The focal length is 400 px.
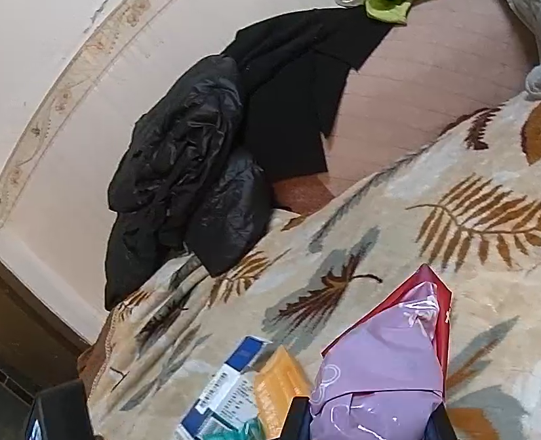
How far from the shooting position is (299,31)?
2.269ft

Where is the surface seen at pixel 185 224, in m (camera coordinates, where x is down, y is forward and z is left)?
(0.003, 0.662, 0.140)

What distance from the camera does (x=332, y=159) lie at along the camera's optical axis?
610 millimetres

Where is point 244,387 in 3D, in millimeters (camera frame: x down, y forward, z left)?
(136, 313, 25)

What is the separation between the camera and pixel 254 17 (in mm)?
813

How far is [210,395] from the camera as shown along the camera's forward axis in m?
0.321

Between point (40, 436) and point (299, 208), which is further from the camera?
point (299, 208)

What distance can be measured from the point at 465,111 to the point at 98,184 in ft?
2.956

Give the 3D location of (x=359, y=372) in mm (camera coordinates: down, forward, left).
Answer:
(44, 109, -25)

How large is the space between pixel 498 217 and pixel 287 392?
0.221m

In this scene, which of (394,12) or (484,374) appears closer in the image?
(484,374)

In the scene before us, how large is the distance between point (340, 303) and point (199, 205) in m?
0.352

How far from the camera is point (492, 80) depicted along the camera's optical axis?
50.9 cm

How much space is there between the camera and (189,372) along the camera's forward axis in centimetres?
41.7

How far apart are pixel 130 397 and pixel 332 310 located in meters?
0.350

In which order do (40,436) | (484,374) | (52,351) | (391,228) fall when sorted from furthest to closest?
(52,351) → (391,228) → (484,374) → (40,436)

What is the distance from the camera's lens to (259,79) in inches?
26.27

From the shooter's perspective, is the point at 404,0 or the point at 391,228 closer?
the point at 391,228

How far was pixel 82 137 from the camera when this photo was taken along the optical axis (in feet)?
3.210

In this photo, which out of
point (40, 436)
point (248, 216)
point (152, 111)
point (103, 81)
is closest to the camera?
point (40, 436)

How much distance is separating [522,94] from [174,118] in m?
0.540

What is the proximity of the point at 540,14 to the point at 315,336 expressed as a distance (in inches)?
18.98

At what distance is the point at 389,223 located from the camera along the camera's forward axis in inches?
16.02
